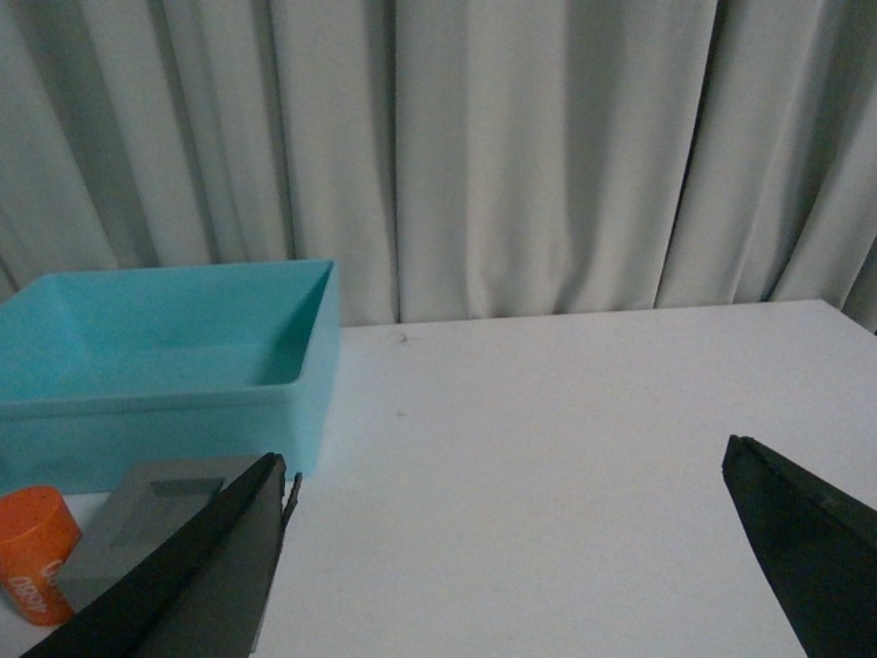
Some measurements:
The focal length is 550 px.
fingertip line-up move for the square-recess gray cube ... Left: 19.4 centimetres, down: 20.1 centimetres.
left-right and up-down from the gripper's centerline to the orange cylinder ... Left: 24.6 centimetres, down: 19.5 centimetres.
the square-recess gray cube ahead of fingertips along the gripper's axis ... 18.1 centimetres.
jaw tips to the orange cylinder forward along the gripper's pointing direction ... 14.3 centimetres.
